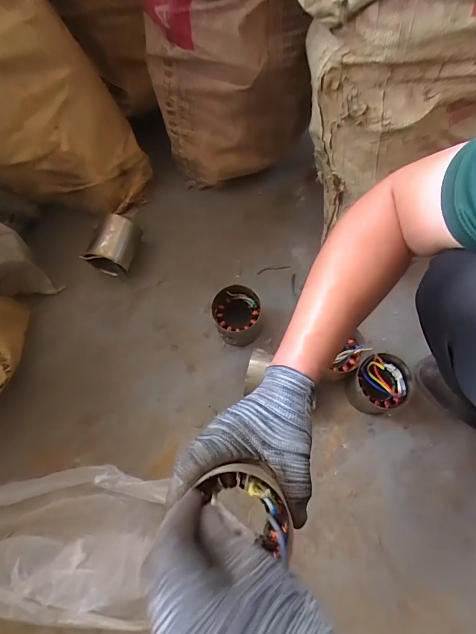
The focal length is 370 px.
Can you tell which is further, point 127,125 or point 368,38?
point 127,125

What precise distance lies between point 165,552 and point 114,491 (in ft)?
1.62

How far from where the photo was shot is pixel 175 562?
0.687 feet

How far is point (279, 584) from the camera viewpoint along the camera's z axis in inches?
8.44

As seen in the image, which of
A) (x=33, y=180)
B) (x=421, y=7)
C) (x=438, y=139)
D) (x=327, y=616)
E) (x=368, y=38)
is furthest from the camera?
(x=33, y=180)

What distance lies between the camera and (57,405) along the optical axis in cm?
74.0

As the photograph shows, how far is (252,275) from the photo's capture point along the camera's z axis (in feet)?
2.63

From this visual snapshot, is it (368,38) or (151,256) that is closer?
(368,38)

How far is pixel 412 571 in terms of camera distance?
0.60 metres

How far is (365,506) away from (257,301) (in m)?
0.41

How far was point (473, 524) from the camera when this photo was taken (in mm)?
611

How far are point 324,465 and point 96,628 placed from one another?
0.46 metres

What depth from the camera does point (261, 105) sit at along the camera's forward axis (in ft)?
2.24

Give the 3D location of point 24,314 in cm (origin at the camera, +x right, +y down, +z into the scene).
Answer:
(-44.7, -0.6, 76.3)

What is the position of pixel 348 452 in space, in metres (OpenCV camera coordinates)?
(0.201, 0.246, 0.664)

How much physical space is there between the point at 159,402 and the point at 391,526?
0.47 metres

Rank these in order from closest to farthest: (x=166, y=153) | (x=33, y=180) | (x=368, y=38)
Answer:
(x=368, y=38) < (x=33, y=180) < (x=166, y=153)

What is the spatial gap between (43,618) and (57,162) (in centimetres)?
81.1

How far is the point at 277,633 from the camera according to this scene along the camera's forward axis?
19.4 cm

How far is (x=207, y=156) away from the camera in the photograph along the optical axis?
81.0 cm

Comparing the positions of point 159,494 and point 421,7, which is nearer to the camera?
point 421,7

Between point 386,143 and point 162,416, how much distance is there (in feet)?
1.97

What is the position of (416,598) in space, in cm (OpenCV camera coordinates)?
(28.6, 45.2, 58.5)
